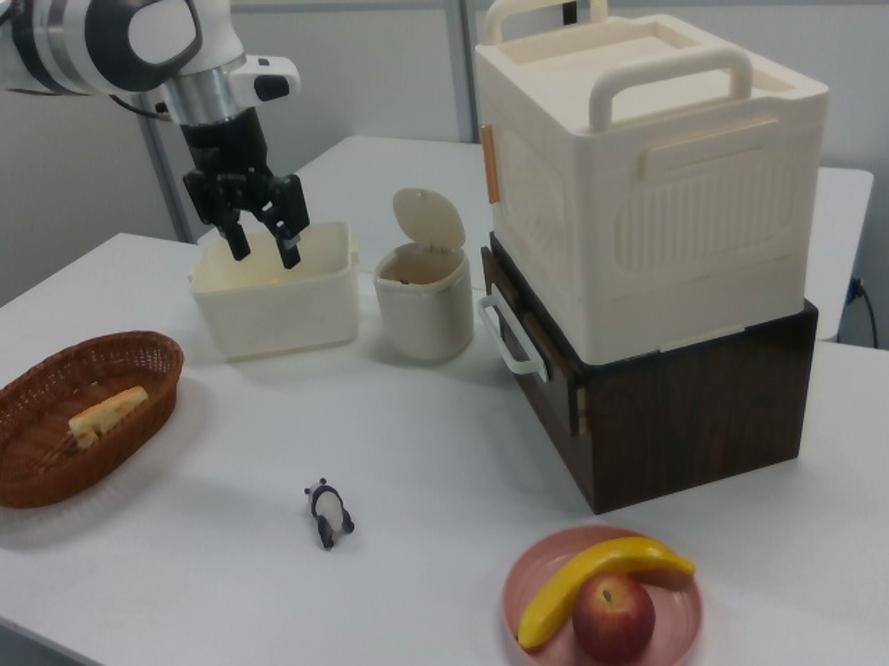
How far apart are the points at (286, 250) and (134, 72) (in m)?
0.252
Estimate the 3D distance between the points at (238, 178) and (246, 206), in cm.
2.9
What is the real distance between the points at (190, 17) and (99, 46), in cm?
8.8
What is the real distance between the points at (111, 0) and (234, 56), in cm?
14.1
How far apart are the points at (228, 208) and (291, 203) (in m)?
0.097
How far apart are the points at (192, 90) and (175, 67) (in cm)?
4.7
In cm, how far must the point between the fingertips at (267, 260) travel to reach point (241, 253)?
3.6
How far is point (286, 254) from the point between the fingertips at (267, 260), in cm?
4.7
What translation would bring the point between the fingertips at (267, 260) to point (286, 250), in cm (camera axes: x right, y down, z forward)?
2.9, -0.7, -3.8
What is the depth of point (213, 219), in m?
0.921
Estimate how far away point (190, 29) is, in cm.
72.0
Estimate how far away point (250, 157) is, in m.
0.830
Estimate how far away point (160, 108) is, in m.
0.812
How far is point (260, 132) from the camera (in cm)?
84.0
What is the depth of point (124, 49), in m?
0.673
